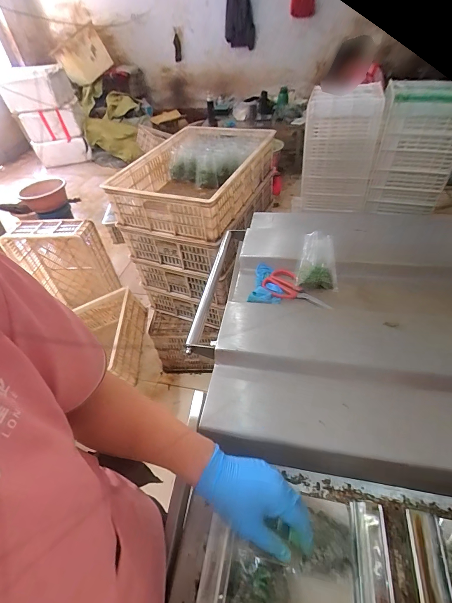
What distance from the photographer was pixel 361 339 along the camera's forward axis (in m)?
0.570

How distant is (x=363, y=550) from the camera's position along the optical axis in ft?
1.501

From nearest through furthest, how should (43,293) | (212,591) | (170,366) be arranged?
(43,293) → (212,591) → (170,366)

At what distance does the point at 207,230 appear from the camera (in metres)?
1.077

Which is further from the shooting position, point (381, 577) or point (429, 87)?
point (429, 87)

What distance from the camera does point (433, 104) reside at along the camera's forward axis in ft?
3.984

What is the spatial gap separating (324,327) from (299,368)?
0.346 feet

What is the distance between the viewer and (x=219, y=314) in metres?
1.353

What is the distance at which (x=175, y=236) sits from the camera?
1155 millimetres

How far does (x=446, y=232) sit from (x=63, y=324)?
108.6 centimetres

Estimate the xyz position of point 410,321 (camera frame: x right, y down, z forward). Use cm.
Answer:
(35.5, 3.8, 59.0)

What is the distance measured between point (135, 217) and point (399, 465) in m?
1.107

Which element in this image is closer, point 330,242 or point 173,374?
point 330,242

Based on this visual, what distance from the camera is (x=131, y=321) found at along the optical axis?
1.397 meters

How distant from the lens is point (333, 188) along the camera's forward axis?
158.5 cm

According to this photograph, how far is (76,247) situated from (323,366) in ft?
5.430

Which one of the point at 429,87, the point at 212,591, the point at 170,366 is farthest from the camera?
the point at 170,366

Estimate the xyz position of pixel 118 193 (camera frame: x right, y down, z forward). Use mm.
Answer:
(-391, -394, 1115)

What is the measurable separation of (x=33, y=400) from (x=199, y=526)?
1.331ft

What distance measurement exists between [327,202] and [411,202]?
1.305 feet

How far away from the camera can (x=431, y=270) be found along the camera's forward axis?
0.714 meters

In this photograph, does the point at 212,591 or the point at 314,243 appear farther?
the point at 314,243

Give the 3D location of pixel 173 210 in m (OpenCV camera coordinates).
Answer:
(-0.185, -0.320, 1.073)
